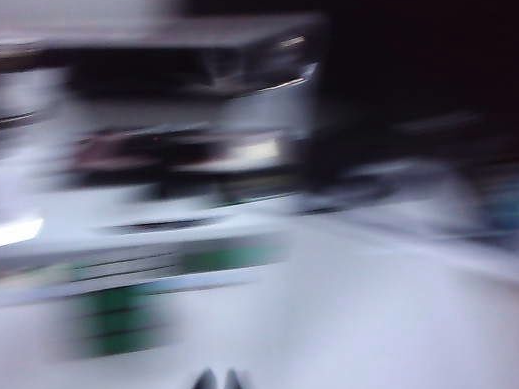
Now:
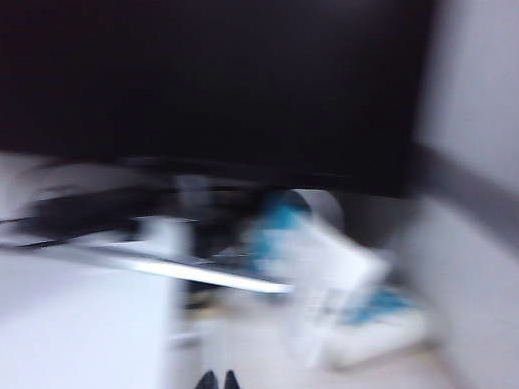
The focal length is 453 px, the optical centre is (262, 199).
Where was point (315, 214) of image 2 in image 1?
out of view
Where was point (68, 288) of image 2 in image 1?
[370, 270]
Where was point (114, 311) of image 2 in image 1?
[440, 308]
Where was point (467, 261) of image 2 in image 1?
out of view
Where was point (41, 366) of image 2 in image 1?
[418, 384]
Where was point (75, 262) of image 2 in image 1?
[352, 230]
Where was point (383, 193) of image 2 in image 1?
out of view
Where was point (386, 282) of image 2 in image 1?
out of view
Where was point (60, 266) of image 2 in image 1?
[340, 235]
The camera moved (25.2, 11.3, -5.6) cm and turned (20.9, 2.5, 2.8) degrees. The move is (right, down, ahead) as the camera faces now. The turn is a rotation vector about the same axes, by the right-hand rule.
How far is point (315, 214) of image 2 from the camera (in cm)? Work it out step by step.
In image 1: out of view, so can't triangulate
Depth ≈ 44.8 cm
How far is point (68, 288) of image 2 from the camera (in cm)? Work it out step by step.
In image 1: (370, 270)
Lens distortion: small
Without the rotation = (370, 270) rotated by (-20.9, -2.5, -2.8) degrees = (370, 451)
Disparity in x = 370 - 68 = 302 px
Pixels from centre = 370 - 262 = 108 px
Depth = (focal length · move right - pixels from centre · move ahead) / disparity = (453 · 25.2 - 108 · (-5.6)) / 302 = (11415.6 - (-604.8)) / 302 = 12020.4 / 302 = 39.8 cm
